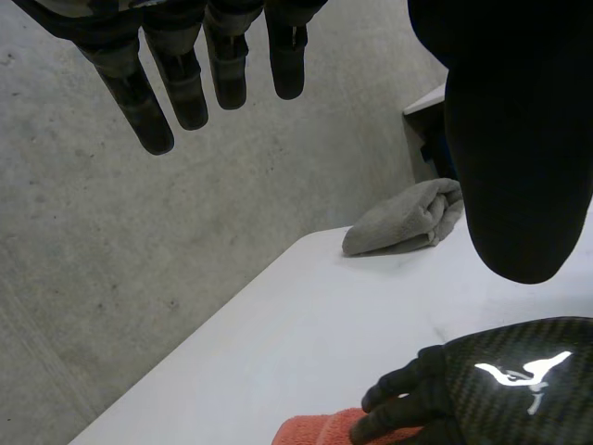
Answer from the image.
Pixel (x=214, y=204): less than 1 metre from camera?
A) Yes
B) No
A)

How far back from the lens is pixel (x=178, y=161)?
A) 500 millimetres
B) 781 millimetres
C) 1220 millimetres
B)

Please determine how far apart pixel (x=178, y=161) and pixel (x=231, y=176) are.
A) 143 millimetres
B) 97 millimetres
A)

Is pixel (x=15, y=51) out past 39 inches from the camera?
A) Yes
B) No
B)

